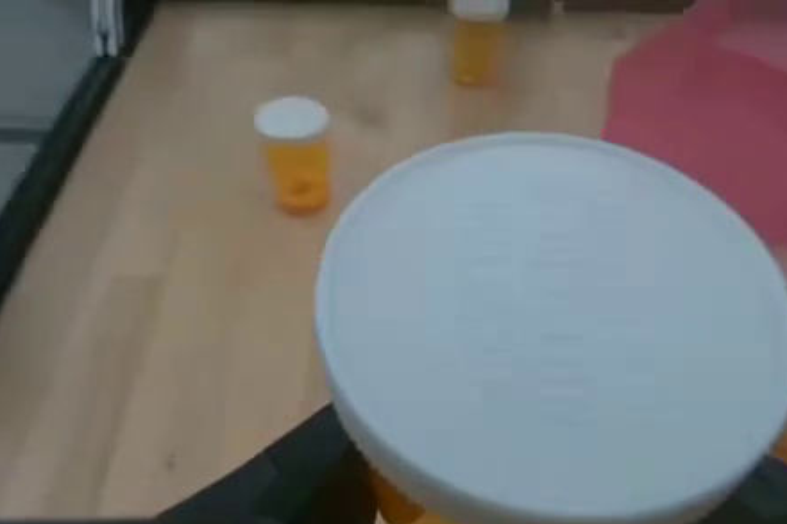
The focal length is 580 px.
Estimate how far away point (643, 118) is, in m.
0.415
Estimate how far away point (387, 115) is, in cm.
49.6
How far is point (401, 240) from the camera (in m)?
0.060
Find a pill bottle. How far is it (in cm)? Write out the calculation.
Position in the image: (292, 118)
Endpoints: (290, 97), (293, 211)
Apparent size = √((293 - 290)² + (211 - 97)²) = 114 px
Actual size ≈ 7.4 cm
Distance from the camera = focal length · actual size / apparent size = 580 · 7.4 / 114 = 37.6 cm
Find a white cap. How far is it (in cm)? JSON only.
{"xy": [558, 321], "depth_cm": 5.4}
